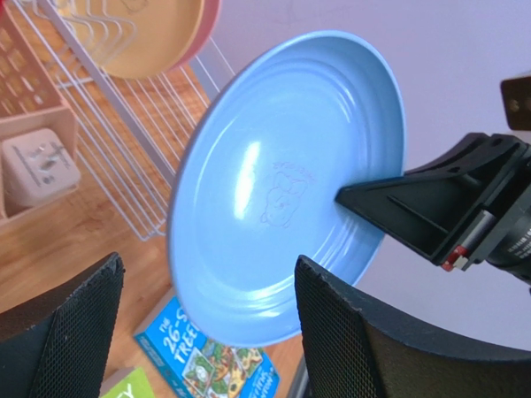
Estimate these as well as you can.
What distance lies between the cream plate and the tips of the gripper, in m?

0.433 m

